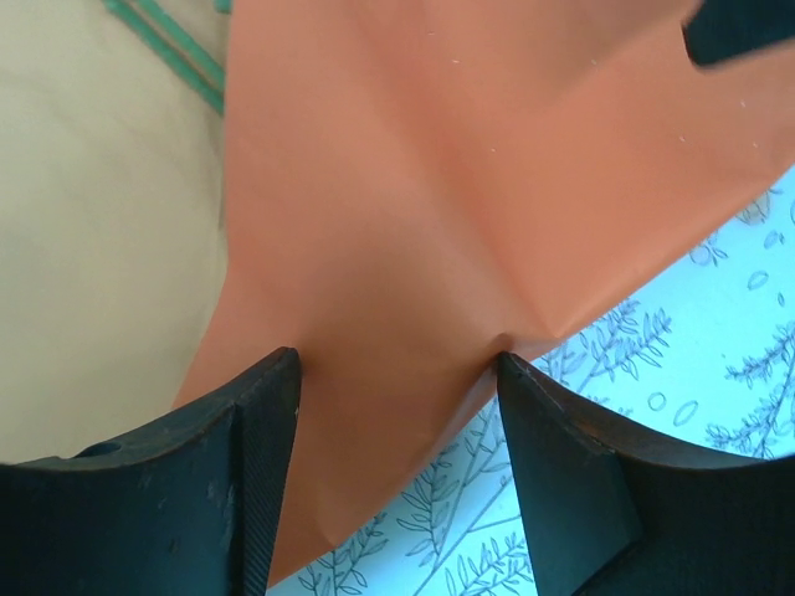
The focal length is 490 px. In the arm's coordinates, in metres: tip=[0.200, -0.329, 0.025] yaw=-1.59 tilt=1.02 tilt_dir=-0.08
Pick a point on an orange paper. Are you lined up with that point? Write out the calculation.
Orange paper: pixel (462, 174)
Where the gripper would land, going straight down: (396, 360)
Offset right in the image ≈ 0.021 m
Offset up in the image ≈ 0.061 m
Image right, in the arm's axes = (cos(yaw), sin(yaw)) = (cos(-1.59), sin(-1.59)) = (-0.019, -1.000)
Image up, in the arm's axes = (-sin(yaw), cos(yaw)) = (1.000, -0.019)
Move = offset right × image right + offset up × image up = 0.021 × (-0.019, -1.000) + 0.061 × (1.000, -0.019) = (0.061, -0.022) m
Target = tip + move = (0.200, -0.329) + (0.061, -0.022) = (0.261, -0.351) m
Distance to move = √(0.061² + (-0.022)²) = 0.065 m
Lined up (within 0.02 m)? 0.065 ≥ 0.02, so no
